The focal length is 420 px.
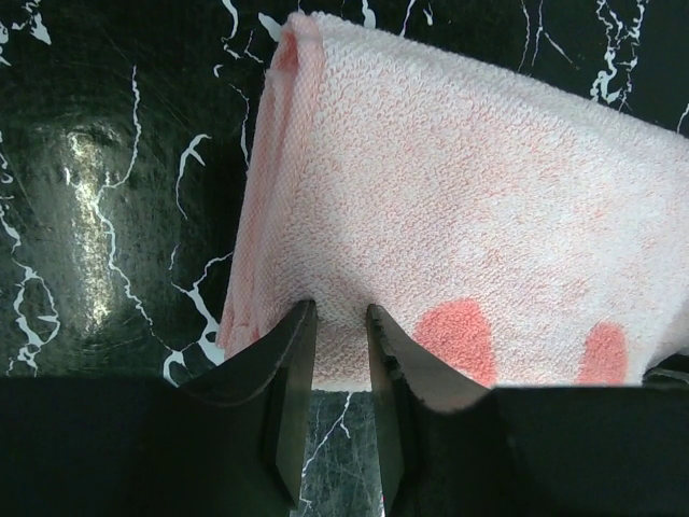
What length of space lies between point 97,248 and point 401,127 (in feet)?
0.335

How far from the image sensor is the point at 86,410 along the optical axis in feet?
0.107

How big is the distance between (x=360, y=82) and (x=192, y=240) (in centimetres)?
7.4

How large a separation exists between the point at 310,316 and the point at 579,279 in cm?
11.7

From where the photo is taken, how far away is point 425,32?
0.466 ft

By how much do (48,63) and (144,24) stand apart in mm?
28

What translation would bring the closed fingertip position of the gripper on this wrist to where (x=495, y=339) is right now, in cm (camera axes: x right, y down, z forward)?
(6.1, 1.1, 1.7)

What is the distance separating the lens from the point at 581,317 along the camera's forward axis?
0.594 feet

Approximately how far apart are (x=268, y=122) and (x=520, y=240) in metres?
0.101

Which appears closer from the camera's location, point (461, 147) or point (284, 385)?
point (284, 385)

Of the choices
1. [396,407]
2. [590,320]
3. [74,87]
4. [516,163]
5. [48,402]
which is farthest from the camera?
[590,320]

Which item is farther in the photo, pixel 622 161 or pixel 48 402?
pixel 622 161

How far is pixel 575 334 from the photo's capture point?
182 millimetres

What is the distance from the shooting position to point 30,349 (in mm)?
135

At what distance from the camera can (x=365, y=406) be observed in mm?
186

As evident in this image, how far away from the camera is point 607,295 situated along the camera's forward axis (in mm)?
183

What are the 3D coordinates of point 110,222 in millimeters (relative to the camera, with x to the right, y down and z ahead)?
(-74, -13, 131)

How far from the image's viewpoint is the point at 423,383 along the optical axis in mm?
80

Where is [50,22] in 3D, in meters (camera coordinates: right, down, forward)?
(-0.079, -0.064, 0.111)

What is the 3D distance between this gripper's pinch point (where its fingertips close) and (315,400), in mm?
48

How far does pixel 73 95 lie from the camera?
117 millimetres

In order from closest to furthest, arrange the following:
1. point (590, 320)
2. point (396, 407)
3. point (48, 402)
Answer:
point (48, 402) < point (396, 407) < point (590, 320)

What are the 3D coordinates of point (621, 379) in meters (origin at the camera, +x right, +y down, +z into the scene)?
(0.133, 0.056, 0.200)

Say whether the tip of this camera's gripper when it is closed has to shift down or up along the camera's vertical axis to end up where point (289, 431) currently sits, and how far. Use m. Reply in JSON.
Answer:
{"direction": "down", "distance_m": 0.017}

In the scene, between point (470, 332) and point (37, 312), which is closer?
point (37, 312)

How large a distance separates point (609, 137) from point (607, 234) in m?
0.040

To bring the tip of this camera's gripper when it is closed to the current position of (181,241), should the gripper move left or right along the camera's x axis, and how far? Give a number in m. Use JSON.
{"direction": "left", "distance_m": 0.053}
